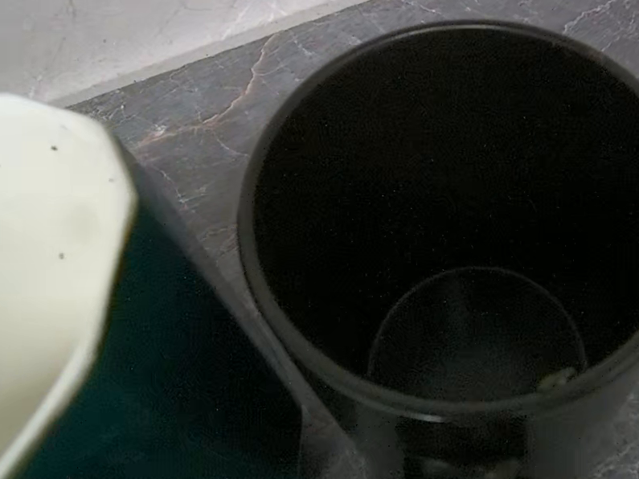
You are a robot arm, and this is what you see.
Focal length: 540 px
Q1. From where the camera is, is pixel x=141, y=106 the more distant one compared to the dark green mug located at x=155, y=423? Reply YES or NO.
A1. YES

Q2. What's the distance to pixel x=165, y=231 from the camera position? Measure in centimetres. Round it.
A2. Depth: 10 cm.

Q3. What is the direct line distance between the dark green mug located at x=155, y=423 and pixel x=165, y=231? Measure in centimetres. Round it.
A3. Looks like 3 cm.

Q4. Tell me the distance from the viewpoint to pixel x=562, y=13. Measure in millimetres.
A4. The depth is 246 mm.

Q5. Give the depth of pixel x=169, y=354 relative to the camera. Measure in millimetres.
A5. Somewhere near 92 mm.

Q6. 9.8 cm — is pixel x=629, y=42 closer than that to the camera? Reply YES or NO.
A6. NO

